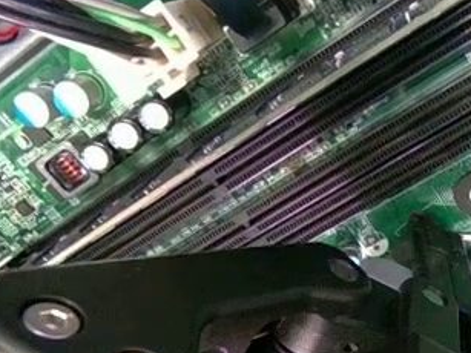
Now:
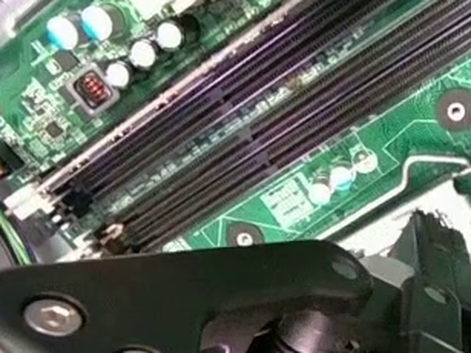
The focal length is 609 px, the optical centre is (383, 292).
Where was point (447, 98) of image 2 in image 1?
[469, 181]
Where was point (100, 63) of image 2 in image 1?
[75, 143]
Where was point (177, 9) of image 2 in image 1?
[164, 93]
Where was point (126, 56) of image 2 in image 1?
[105, 135]
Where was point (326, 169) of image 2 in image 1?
hidden
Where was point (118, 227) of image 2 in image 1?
hidden
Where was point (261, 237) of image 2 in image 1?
hidden
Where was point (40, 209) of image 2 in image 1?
hidden
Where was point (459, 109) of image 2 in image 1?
out of view
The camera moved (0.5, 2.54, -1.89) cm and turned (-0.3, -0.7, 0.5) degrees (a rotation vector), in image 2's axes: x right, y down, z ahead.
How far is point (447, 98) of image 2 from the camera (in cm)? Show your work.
Same point in image 1: (469, 181)
Lens distortion: small
With the camera's turn undone = (469, 181) rotated by (0.3, 0.7, -0.5) degrees = (476, 177)
Parallax in y = 177 - 98 = 79 px
Pixels from centre = 177 - 292 = -115 px
Depth = (focal length * move down - pixels from centre * move ahead) / parallax = (609 * 2.54 - (-115) * (-1.89)) / 79 = (1546.86 - 217.35) / 79 = 1329.51 / 79 = 16.8 cm
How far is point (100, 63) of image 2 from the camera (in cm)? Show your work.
Same point in image 1: (75, 143)
Lens distortion: small
With the camera's turn undone = (75, 143) rotated by (0.3, 0.7, -0.5) degrees = (83, 143)
Parallax in y = 143 - 63 = 80 px
Pixels from centre = 143 - 292 = -149 px
Depth = (focal length * move down - pixels from centre * move ahead) / parallax = (609 * 2.54 - (-149) * (-1.89)) / 80 = (1546.86 - 281.61) / 80 = 1265.25 / 80 = 15.8 cm
